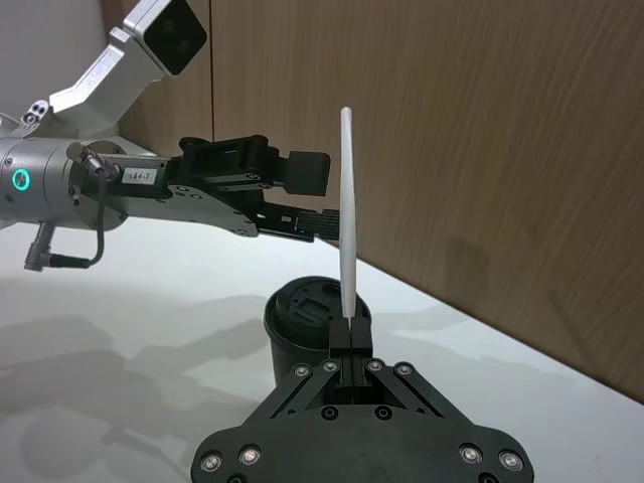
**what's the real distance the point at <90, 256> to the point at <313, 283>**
13 inches

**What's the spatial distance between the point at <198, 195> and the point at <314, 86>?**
15 inches

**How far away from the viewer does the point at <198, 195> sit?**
8 inches

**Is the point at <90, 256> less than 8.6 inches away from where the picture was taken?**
no

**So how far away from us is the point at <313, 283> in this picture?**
14 inches

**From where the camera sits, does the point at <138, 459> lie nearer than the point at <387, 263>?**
yes

